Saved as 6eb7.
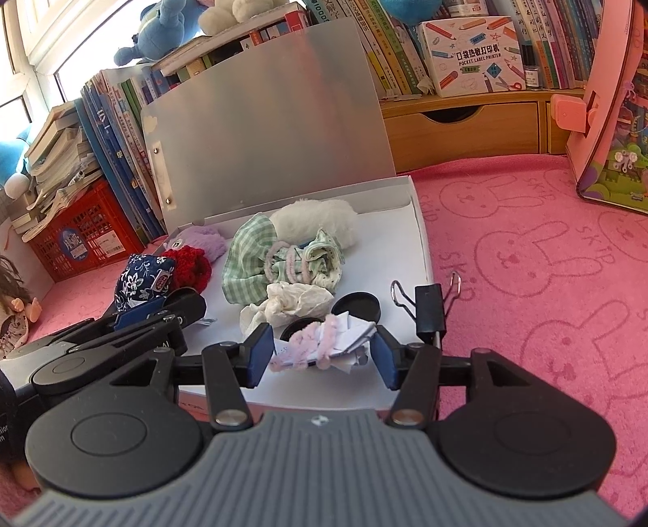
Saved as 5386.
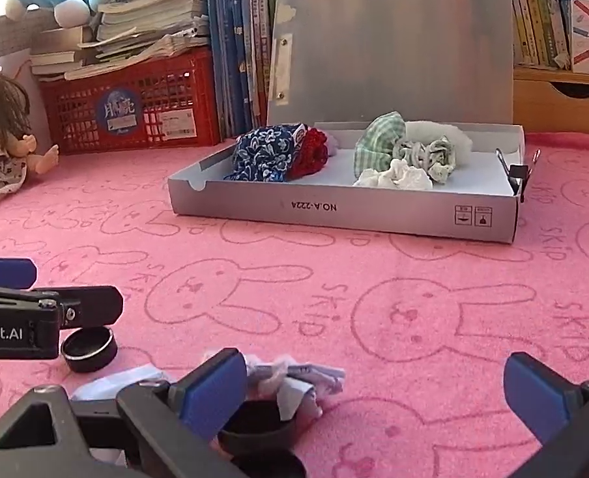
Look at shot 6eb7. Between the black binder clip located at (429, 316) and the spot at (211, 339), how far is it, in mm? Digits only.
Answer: 165
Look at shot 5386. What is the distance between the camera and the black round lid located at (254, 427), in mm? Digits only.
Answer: 181
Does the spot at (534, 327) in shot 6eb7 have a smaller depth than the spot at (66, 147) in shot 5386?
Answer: yes
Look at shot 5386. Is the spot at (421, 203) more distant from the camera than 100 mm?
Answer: yes
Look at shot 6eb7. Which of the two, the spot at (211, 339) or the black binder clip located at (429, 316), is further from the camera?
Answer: spot at (211, 339)
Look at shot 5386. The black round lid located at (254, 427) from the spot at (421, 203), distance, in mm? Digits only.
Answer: 202
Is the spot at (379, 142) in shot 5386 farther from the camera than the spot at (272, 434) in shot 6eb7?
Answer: yes
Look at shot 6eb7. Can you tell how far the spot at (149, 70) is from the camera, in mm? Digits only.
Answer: 309
